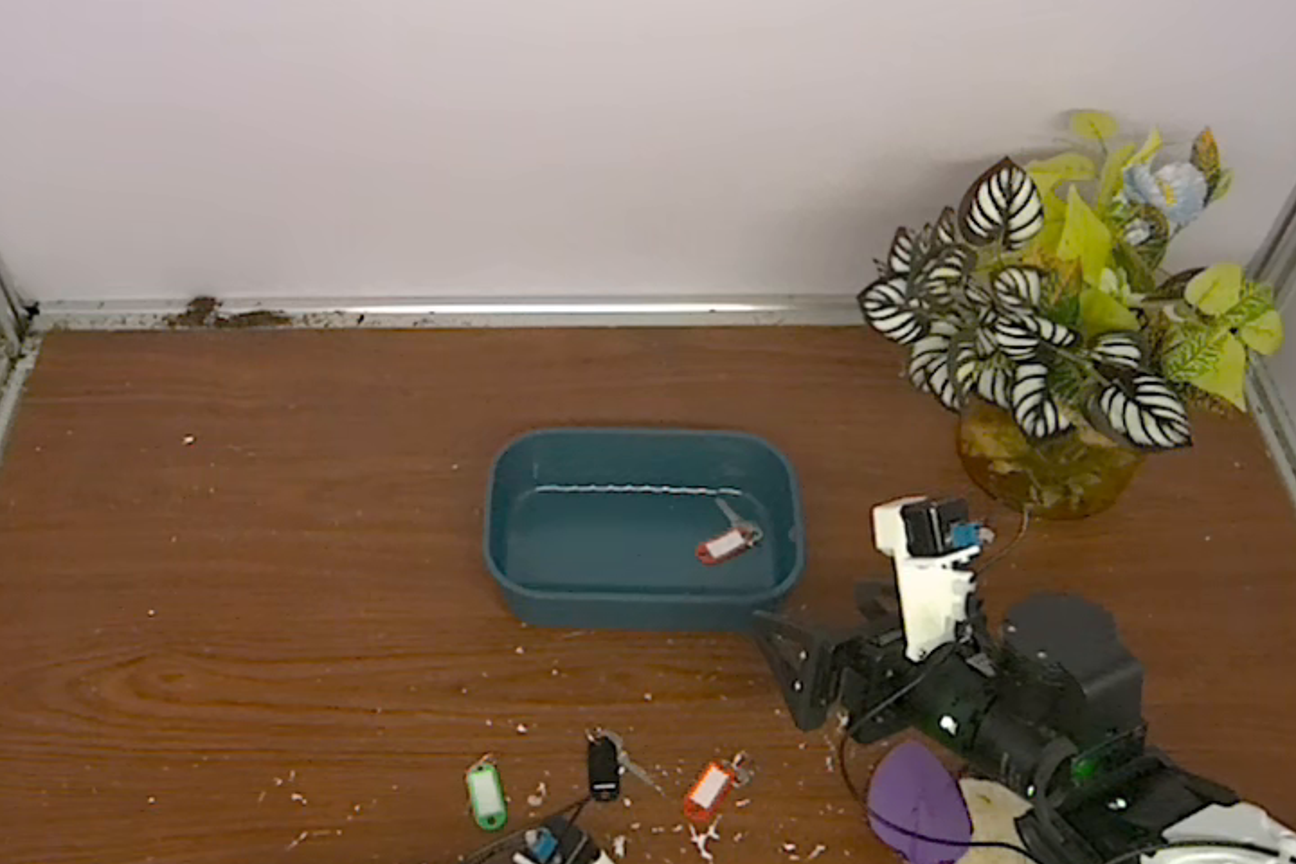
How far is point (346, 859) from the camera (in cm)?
90.8
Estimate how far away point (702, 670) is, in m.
1.001
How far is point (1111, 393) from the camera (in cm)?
88.4
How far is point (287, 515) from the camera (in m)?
1.105
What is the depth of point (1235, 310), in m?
0.919
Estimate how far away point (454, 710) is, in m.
0.983
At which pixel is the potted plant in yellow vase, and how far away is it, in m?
(1050, 308), 0.906 m
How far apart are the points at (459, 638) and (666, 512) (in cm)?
20.8
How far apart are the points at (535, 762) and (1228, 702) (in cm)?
52.8
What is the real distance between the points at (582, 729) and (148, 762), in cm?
32.1
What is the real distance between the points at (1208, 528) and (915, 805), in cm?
39.0
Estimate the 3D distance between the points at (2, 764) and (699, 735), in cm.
51.6
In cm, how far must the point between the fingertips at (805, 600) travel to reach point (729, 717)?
16.7
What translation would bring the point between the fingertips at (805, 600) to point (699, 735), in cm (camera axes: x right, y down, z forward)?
-5.6, 11.6, 11.6
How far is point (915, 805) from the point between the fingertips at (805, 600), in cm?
18.0
